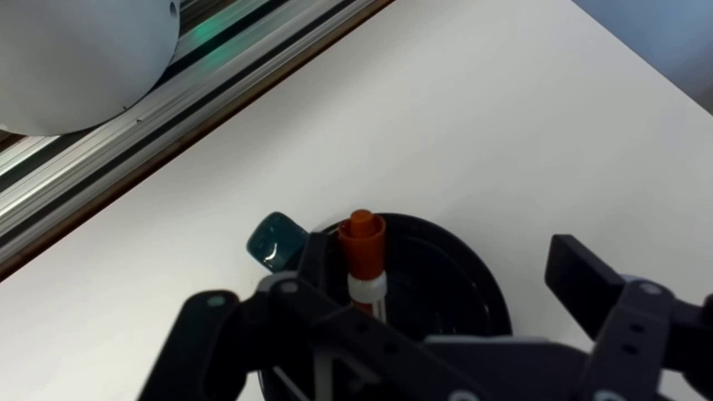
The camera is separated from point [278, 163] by 11.2 in.
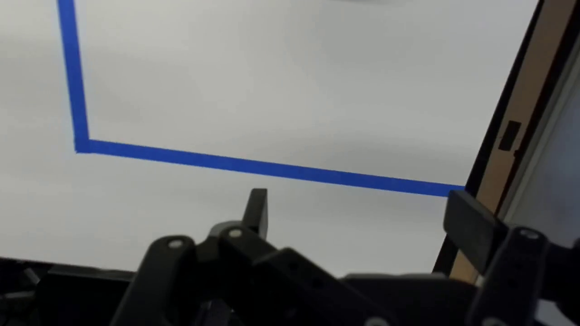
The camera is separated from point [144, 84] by 19.1 in.
